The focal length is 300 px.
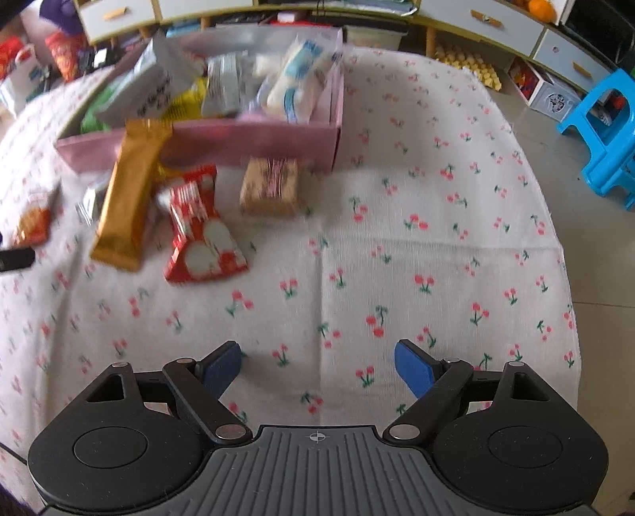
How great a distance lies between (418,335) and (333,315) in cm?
5.1

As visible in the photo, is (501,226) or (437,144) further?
(437,144)

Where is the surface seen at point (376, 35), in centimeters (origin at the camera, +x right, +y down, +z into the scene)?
(20.1, -83.7, 77.8)

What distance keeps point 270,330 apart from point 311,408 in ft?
0.161

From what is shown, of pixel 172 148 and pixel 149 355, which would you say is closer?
pixel 149 355

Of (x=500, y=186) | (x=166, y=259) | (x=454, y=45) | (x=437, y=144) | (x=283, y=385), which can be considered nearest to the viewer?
(x=283, y=385)

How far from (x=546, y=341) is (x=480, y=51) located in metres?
1.370

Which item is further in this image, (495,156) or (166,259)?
(495,156)

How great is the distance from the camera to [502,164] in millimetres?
214

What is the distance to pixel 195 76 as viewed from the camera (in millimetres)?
193

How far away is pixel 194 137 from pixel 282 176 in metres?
0.069

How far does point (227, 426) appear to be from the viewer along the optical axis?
58 mm

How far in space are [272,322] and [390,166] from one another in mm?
144

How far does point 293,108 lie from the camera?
0.182 meters

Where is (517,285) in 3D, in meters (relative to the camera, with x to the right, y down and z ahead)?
(0.138, 0.008, 0.173)

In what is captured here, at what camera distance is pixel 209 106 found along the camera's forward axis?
0.189 metres

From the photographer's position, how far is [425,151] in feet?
0.731

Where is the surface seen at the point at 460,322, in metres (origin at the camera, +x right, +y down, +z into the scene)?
(0.087, 0.030, 0.167)

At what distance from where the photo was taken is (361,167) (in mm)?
211

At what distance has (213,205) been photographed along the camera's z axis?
17.4 centimetres

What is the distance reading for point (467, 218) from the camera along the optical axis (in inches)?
7.74

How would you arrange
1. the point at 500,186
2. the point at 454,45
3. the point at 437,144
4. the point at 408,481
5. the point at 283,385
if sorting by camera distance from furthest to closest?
1. the point at 454,45
2. the point at 437,144
3. the point at 500,186
4. the point at 283,385
5. the point at 408,481

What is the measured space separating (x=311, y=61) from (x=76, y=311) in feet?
0.838
